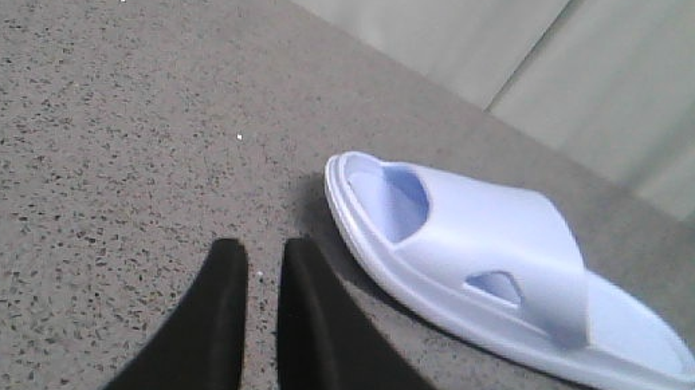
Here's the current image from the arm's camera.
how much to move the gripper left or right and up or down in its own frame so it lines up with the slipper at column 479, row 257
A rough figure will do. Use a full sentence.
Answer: The in-plane displacement from the gripper axis to the slipper at column 479, row 257 amounts to 10 centimeters right and 10 centimeters down.
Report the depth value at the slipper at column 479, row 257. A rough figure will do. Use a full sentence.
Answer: The slipper at column 479, row 257 has a depth from the camera of 31 centimeters.
